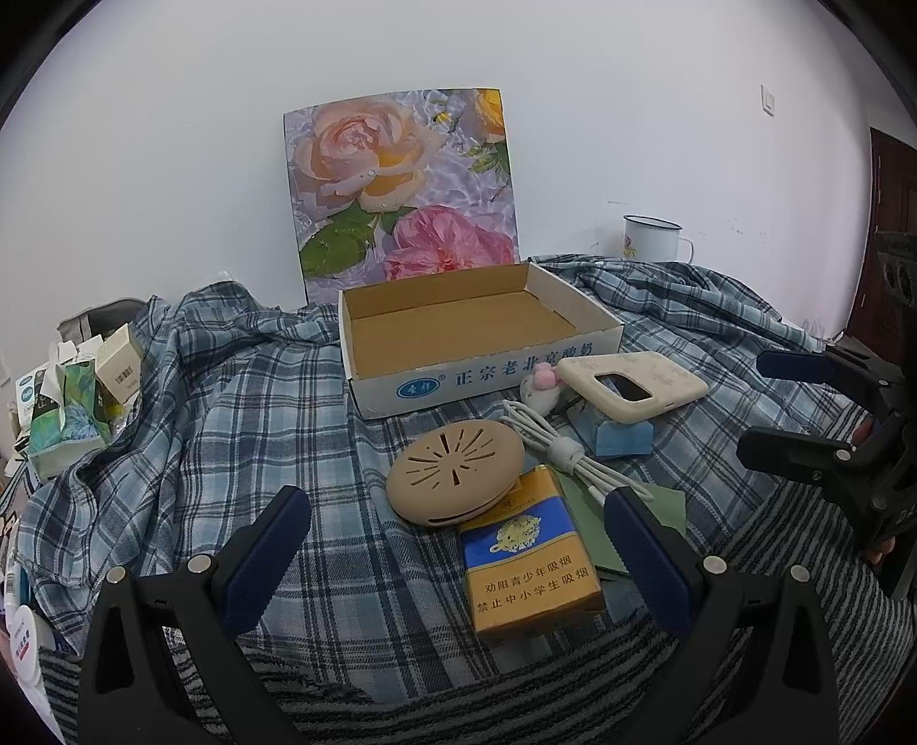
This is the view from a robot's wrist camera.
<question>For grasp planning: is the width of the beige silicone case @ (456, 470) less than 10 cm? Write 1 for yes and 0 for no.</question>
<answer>1</answer>
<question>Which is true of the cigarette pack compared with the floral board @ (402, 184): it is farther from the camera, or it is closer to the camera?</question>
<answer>Closer</answer>
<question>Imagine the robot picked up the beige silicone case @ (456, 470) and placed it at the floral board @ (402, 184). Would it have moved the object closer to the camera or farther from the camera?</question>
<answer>Farther</answer>
